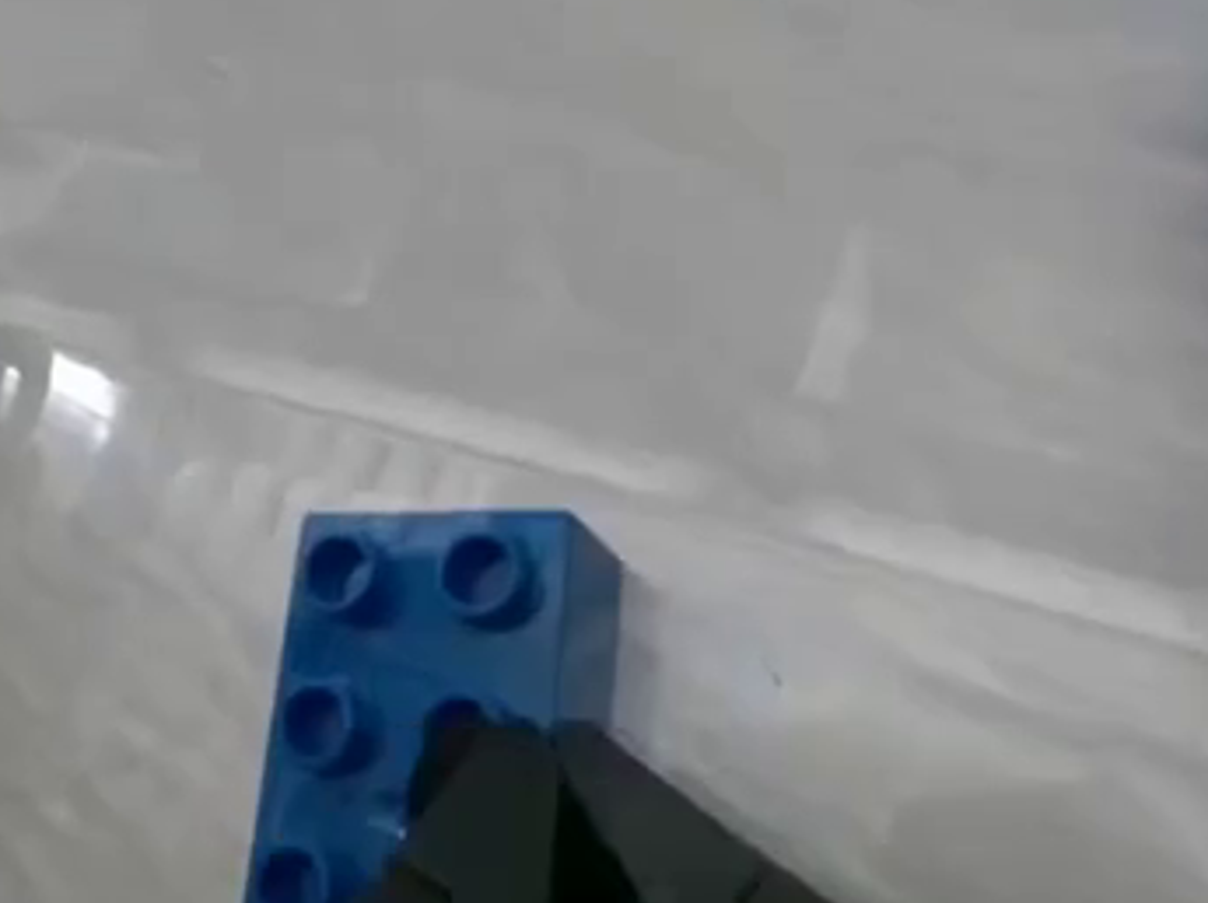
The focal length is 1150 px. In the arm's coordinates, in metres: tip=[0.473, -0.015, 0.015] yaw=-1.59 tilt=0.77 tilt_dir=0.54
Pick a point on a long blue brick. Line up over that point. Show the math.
Long blue brick: pixel (383, 733)
Going straight down, the gripper lands at: (620, 788)
Offset right in the picture ≈ -0.015 m
Offset up in the picture ≈ 0.005 m
Picture right, in the arm's axes = (cos(yaw), sin(yaw)) = (cos(-1.59), sin(-1.59)) = (-0.019, -1.000)
Picture up, in the arm's axes = (-sin(yaw), cos(yaw)) = (1.000, -0.019)
Move = offset right · picture right + offset up · picture up = -0.015 · (-0.019, -1.000) + 0.005 · (1.000, -0.019) = (0.005, 0.015) m
New position = tip + move = (0.473, -0.015) + (0.005, 0.015) = (0.478, 0.000) m
Distance to move = √(0.005² + 0.015²) = 0.016 m
Lined up before moving (within 0.02 m)? 0.016 < 0.02, so yes
